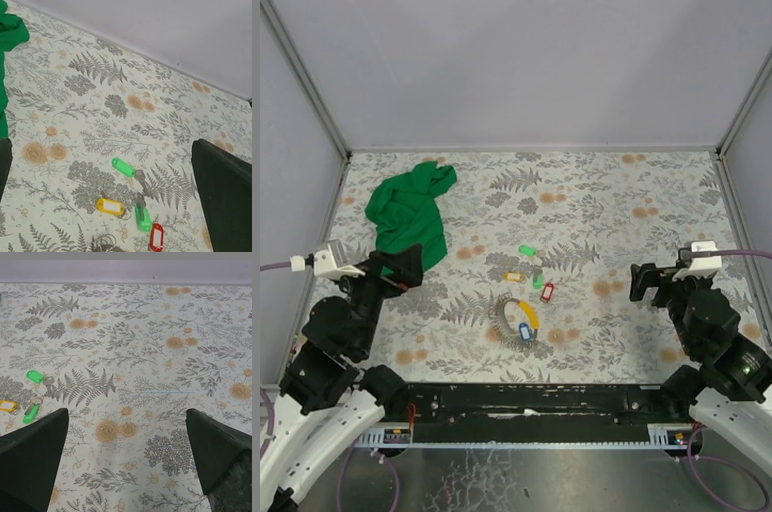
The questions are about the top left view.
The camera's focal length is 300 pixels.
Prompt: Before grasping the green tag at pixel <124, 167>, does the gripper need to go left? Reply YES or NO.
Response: NO

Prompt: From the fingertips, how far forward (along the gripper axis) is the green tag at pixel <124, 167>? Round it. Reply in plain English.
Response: Along where the gripper points, the separation between its tips and the green tag at pixel <124, 167> is 18 cm.

